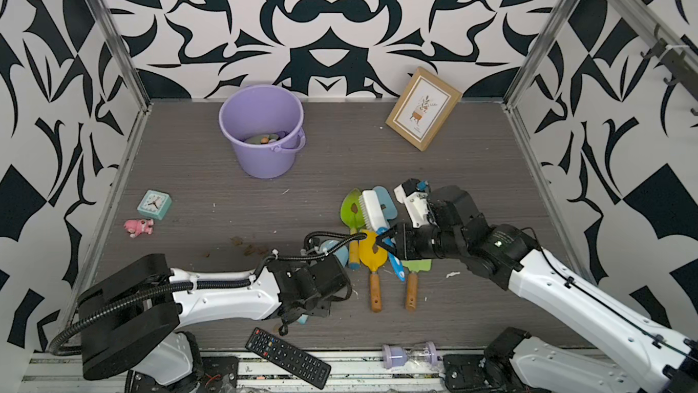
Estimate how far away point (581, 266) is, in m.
0.95
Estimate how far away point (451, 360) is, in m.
0.77
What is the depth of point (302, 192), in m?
1.03
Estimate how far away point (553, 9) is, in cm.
102.5
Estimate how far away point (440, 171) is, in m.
1.09
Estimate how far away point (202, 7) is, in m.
1.01
